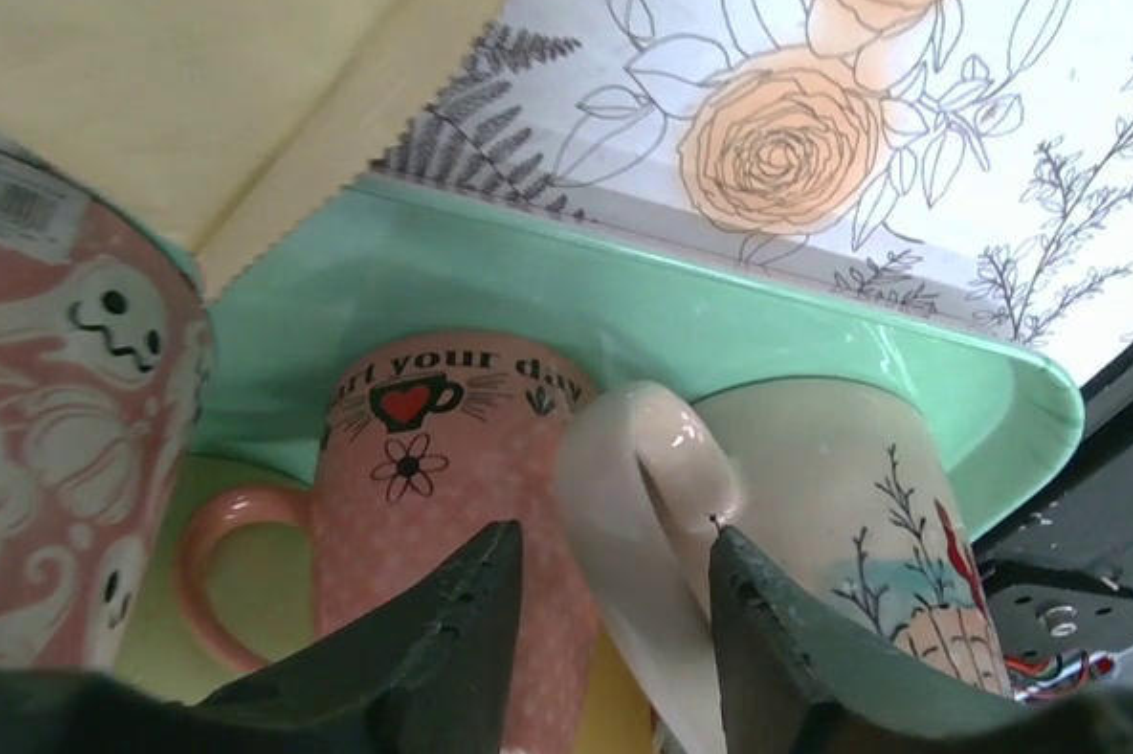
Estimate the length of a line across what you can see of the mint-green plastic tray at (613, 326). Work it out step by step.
True size ≈ 19.4 cm
Edge pixels: (213, 320), (1073, 386)
Apparent size = √((1073 - 213)² + (386 - 320)²) = 863 px
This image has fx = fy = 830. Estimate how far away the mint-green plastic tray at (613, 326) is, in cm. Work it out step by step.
Depth = focal length · true size / apparent size = 830 · 19.4 / 863 = 18.7 cm
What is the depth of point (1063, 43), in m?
0.144
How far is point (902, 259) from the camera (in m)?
0.181
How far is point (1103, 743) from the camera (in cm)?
3.2
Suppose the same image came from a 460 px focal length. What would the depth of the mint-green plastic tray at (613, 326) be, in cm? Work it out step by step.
Depth = focal length · true size / apparent size = 460 · 19.4 / 863 = 10.3 cm
